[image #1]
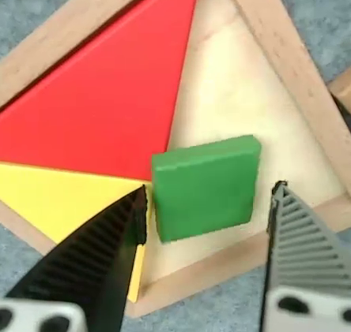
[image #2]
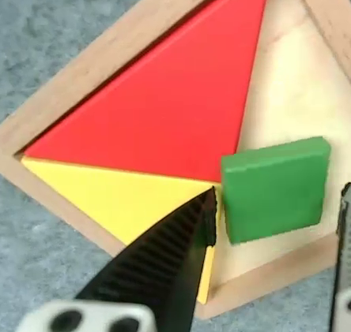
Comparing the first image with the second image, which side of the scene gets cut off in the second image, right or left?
right
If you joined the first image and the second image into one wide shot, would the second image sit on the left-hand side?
yes
